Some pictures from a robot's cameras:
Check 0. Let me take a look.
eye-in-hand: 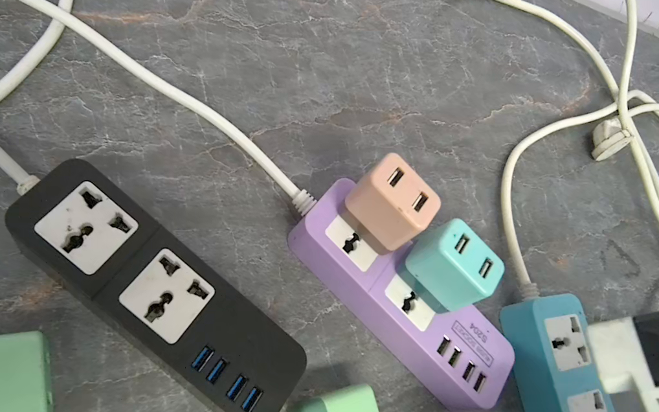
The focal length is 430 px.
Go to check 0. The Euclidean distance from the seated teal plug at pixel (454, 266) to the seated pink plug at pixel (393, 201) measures 2 inches.
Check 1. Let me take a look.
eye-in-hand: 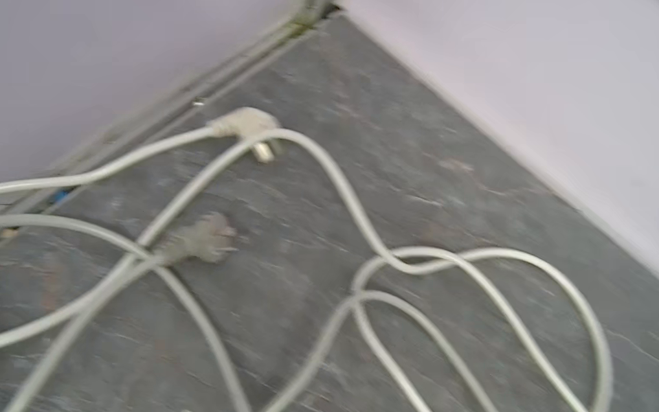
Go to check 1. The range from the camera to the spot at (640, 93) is 17 inches.
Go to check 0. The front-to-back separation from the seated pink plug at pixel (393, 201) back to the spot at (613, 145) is 8 inches.
